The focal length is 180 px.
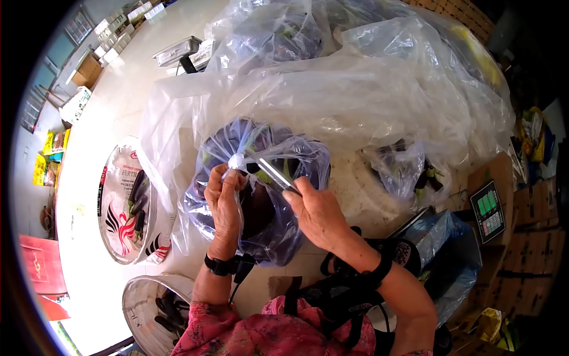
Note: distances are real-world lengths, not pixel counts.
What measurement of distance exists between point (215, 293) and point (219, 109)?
527 mm

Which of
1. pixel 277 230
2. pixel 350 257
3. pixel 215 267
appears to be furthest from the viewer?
pixel 277 230

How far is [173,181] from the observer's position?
1.746 ft

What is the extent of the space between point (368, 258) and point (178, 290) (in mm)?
618

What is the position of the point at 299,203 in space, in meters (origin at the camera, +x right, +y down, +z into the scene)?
(0.010, 0.028, 0.271)

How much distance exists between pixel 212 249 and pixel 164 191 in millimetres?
201

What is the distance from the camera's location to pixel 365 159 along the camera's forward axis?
0.772 m

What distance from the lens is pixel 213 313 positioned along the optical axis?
0.845 ft

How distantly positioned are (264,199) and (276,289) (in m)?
0.372

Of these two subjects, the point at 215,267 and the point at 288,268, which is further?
the point at 288,268

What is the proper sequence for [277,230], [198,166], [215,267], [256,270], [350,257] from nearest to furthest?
[350,257]
[215,267]
[277,230]
[198,166]
[256,270]

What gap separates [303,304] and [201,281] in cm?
23.8

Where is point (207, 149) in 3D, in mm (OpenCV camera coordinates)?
(-231, -92, 450)

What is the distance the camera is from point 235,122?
0.417 m

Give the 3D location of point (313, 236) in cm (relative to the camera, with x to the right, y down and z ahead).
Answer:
(2.9, 7.4, 24.7)

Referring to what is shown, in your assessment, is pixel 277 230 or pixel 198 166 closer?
pixel 277 230

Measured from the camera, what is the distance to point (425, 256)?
0.385 m

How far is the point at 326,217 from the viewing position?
24.1 cm

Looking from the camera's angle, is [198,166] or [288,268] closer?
[198,166]

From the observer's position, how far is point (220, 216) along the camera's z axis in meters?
0.291

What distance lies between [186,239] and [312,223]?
22.45 inches

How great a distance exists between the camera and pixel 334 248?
0.772ft

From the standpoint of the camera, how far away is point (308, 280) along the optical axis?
22.51 inches
